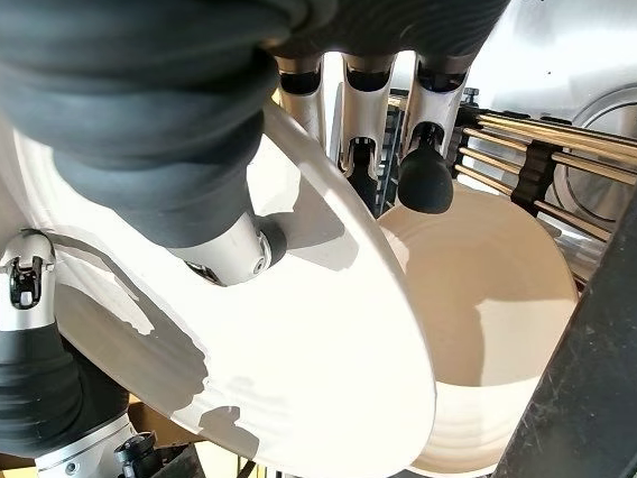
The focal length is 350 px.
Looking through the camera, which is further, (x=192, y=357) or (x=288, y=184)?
(x=192, y=357)

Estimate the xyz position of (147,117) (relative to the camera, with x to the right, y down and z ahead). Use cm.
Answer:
(-2.2, -1.5, 4.5)

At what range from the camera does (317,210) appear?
3.69 inches

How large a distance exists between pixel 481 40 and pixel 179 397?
8.64 inches

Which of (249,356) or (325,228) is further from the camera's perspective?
(249,356)

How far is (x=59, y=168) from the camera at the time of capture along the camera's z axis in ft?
0.19

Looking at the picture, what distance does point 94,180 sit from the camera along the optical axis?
57 mm

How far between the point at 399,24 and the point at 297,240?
0.213ft

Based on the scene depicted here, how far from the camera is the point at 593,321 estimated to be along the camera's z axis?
0.349 feet

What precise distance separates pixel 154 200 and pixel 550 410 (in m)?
0.14

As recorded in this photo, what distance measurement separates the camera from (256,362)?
193 mm

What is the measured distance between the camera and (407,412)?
0.12 m

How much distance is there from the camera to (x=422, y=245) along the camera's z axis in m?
0.29

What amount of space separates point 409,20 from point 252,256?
5.6cm

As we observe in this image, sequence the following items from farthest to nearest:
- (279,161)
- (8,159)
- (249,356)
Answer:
(249,356) > (8,159) > (279,161)

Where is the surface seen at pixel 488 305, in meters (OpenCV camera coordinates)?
(0.120, 0.047, 0.253)

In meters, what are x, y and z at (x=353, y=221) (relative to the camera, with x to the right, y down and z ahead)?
(0.008, -0.004, 0.081)

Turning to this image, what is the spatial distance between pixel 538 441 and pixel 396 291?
0.09 metres

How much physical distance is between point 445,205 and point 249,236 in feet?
0.27

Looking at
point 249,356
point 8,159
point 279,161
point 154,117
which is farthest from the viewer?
point 249,356

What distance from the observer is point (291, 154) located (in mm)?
79

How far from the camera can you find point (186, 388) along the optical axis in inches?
8.17

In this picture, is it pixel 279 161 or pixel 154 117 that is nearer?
pixel 154 117
